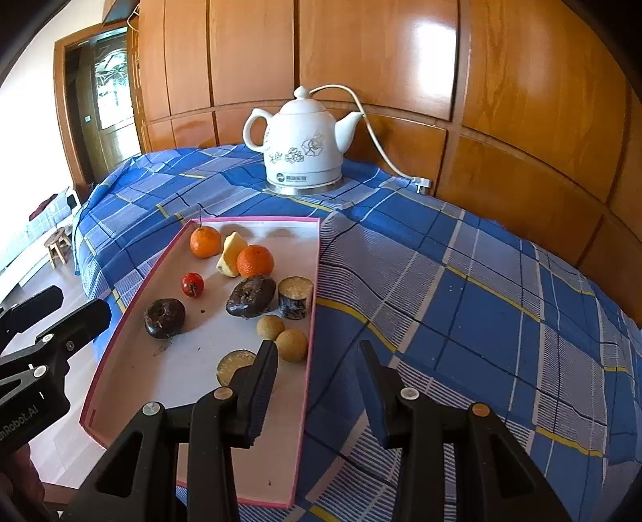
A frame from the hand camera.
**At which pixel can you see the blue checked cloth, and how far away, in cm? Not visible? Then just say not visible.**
(462, 305), 25.1 cm

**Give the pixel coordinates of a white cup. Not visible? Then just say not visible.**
not visible

